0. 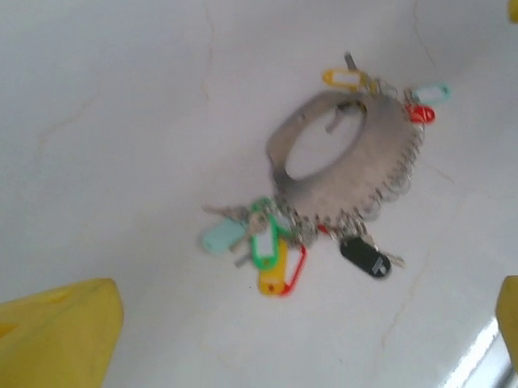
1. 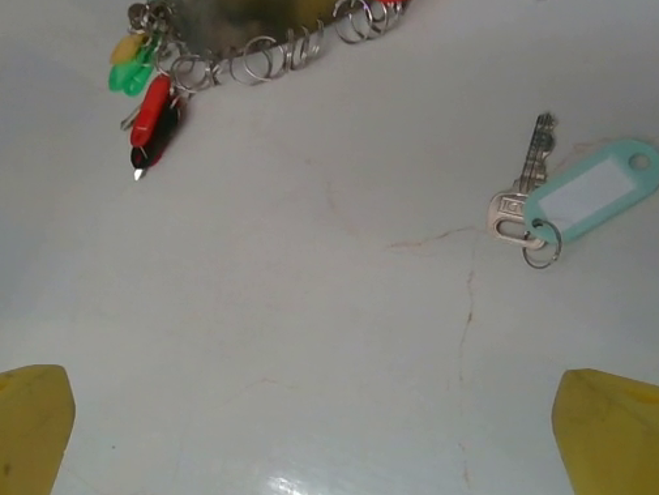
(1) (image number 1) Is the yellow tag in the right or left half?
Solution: Left.
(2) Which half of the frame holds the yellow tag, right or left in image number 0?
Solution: Right.
